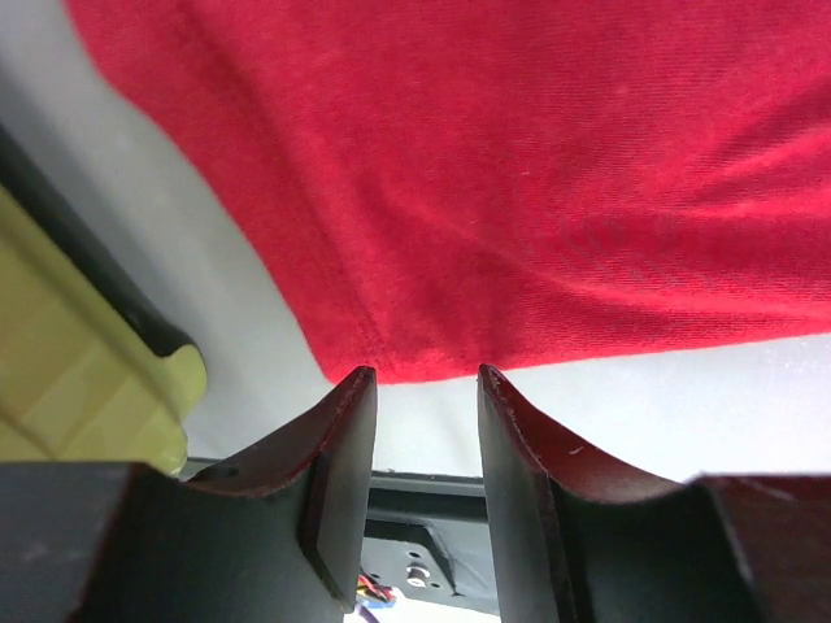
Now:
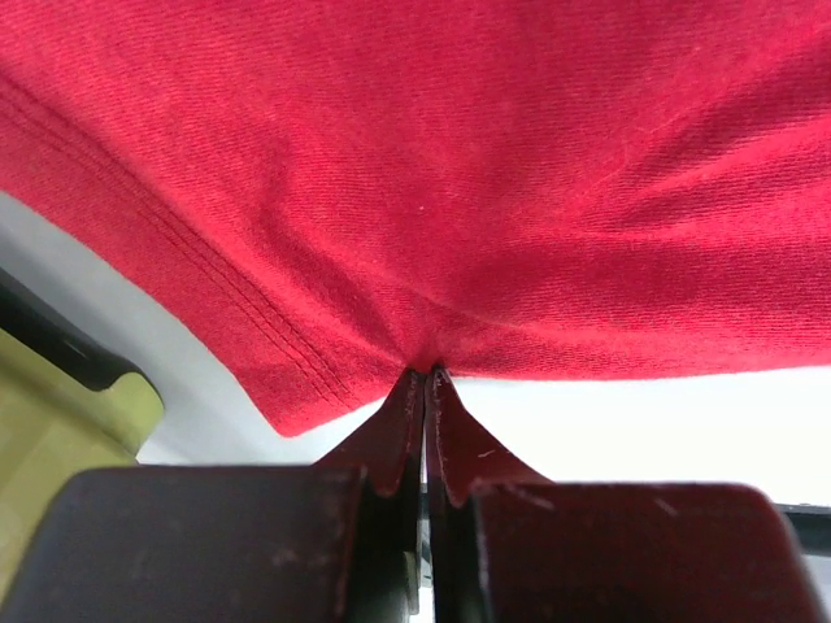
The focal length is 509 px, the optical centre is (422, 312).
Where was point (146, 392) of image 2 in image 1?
[198, 366]
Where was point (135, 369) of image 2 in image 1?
[192, 342]
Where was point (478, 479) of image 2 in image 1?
on the gripper
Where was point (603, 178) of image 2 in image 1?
[679, 159]
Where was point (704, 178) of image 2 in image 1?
[764, 164]
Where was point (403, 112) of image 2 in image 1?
[522, 95]
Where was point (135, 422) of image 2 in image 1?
[185, 394]
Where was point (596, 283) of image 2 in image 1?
[660, 255]
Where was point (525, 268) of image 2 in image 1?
[599, 240]
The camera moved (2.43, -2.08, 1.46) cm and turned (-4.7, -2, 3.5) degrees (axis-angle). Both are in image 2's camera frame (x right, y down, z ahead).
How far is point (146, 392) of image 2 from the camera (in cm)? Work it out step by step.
Match in image 1: (198, 366)
Lens distortion: small
Corrected for the turn = (198, 366) rotated by (4.7, 2, -3.5) degrees = (223, 336)
Parallax in x = 223 - 146 = 77 px
Pixels from centre = 223 - 422 = -199 px
Depth = (focal length · move right - pixels from centre · move ahead) / parallax = (509 · 2.43 - (-199) · 1.46) / 77 = (1236.87 - (-290.54)) / 77 = 1527.41 / 77 = 19.8 cm
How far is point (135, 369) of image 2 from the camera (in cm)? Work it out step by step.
Match in image 1: (192, 342)
Lens distortion: small
Corrected for the turn = (192, 342) rotated by (4.7, 2, -3.5) degrees = (215, 313)
Parallax in x = 215 - 135 = 80 px
Pixels from centre = 215 - 422 = -207 px
Depth = (focal length · move right - pixels from centre · move ahead) / parallax = (509 · 2.43 - (-207) · 1.46) / 80 = (1236.87 - (-302.22)) / 80 = 1539.09 / 80 = 19.2 cm
